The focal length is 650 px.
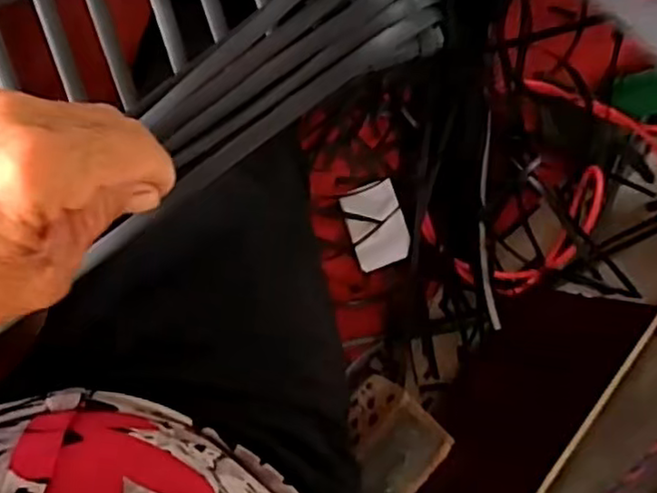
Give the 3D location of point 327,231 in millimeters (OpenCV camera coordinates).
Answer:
(-12, -22, 870)

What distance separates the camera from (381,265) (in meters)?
0.88

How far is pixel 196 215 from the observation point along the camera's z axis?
418mm

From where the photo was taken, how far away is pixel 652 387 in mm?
792

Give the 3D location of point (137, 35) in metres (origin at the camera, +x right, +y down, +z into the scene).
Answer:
(-0.091, -0.100, 0.289)

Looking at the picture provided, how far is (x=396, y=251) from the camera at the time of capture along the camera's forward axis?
2.884 ft

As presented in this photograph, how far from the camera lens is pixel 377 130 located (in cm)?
88.2

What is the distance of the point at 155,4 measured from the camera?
0.952 ft

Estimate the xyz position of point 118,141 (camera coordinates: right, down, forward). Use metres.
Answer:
(-0.064, -0.032, 0.186)

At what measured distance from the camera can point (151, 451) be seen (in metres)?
0.33

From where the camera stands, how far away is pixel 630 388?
0.80m

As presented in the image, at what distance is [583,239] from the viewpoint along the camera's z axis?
0.86 m
